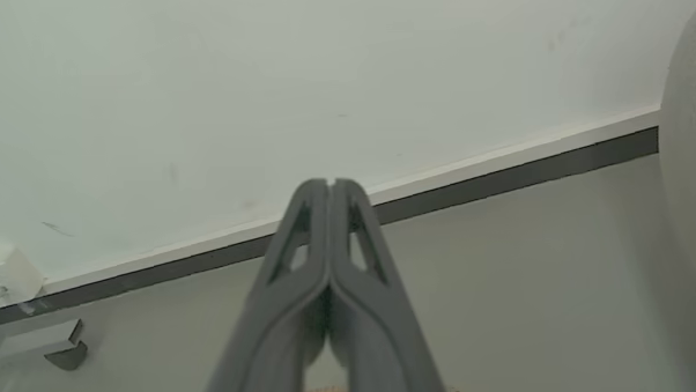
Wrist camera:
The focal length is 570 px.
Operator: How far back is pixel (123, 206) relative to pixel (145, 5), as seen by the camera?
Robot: Depth difference is 22.1 cm.
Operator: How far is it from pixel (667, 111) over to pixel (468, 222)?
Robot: 37.7 cm
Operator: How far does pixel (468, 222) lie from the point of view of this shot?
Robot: It's about 77.9 cm away.
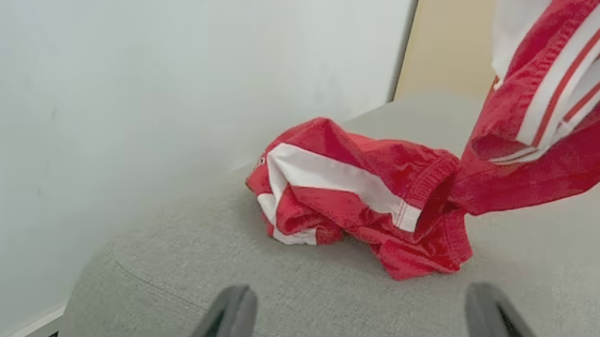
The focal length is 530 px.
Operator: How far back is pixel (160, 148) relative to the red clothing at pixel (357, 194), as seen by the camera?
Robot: Depth difference is 39.5 cm.
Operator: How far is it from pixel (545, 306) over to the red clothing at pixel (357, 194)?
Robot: 18.7 cm
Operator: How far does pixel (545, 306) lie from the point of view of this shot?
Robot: It's about 41.5 cm away.
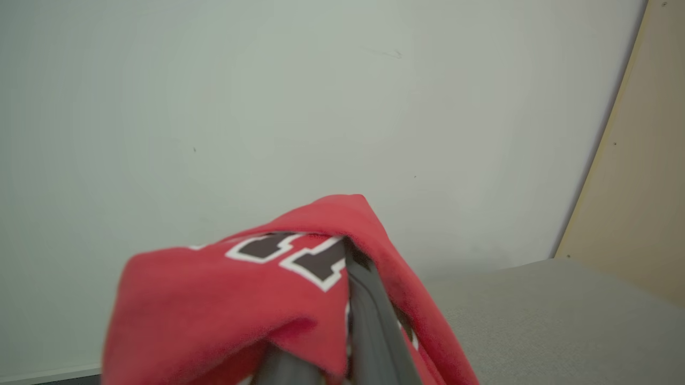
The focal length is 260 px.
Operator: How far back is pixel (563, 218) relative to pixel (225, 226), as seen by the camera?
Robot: Depth difference is 37.5 cm.
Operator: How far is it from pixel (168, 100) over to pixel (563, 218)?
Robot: 130.0 cm
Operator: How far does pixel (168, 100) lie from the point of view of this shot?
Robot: It's about 47.9 cm away.
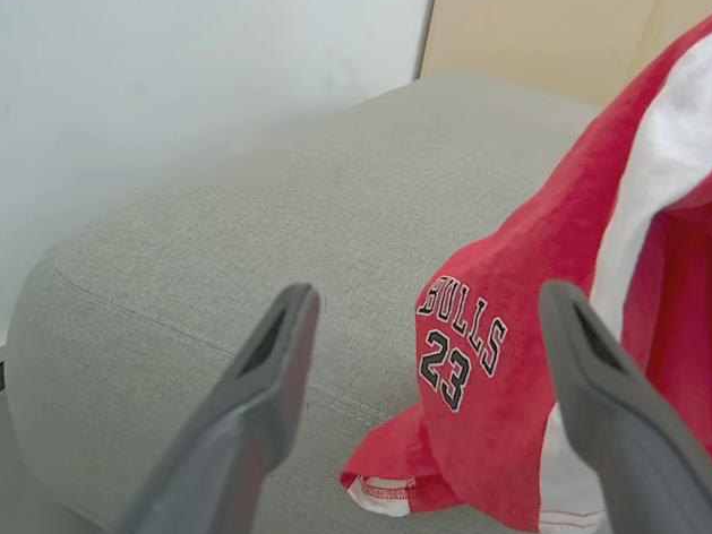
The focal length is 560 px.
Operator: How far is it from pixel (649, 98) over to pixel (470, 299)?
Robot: 11.1 cm
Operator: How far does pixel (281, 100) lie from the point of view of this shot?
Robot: It's about 106.7 cm away.
